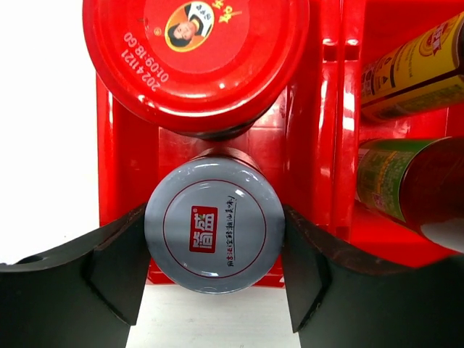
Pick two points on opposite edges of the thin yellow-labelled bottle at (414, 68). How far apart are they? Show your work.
Actual size ≈ 3.6 cm
Edges: (408, 42), (424, 111)
Size in pixels = sqrt((424 - 408)^2 + (111 - 42)^2) = 71 px
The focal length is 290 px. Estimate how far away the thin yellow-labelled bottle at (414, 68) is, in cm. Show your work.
Depth = focal length * actual size / size in pixels = 290 * 3.6 / 71 = 14.7 cm
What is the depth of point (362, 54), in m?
0.134
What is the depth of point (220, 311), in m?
0.234
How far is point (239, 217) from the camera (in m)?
0.114
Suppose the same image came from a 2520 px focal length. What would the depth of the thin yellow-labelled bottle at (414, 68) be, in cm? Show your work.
Depth = focal length * actual size / size in pixels = 2520 * 3.6 / 71 = 127.8 cm
